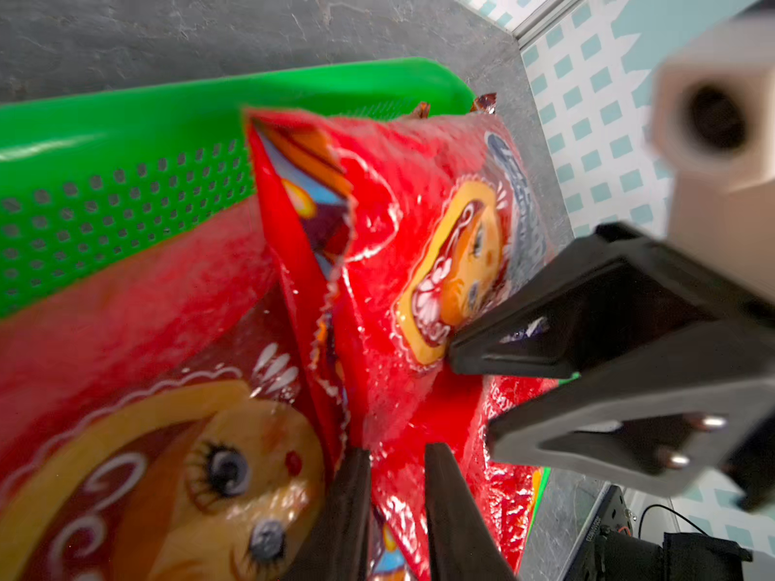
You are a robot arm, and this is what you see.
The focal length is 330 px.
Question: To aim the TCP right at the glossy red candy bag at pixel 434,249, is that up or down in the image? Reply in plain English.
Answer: Go up to aim at the glossy red candy bag at pixel 434,249.

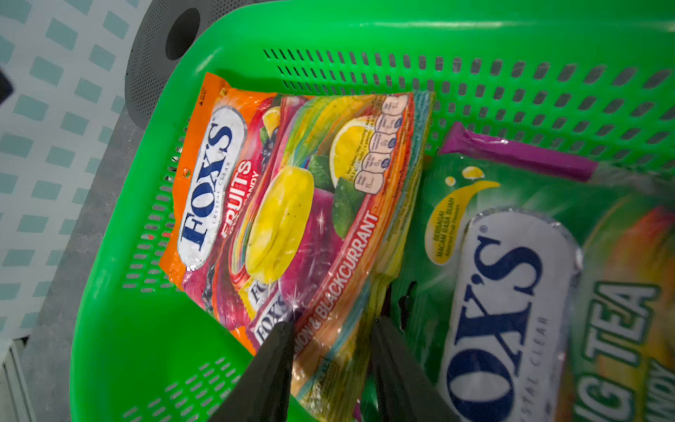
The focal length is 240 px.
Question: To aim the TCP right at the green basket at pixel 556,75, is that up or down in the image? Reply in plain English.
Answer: Go up to aim at the green basket at pixel 556,75.

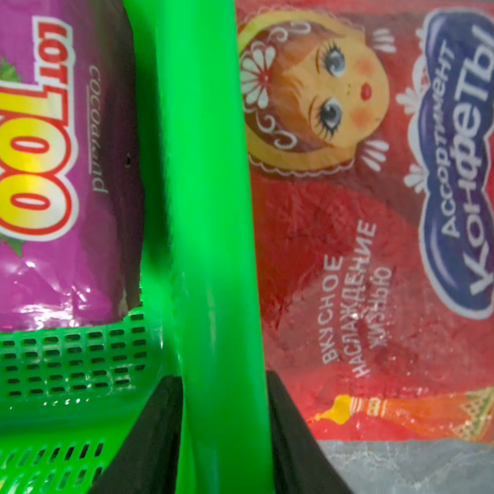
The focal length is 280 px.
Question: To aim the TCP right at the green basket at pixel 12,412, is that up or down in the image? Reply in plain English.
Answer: Go down to aim at the green basket at pixel 12,412.

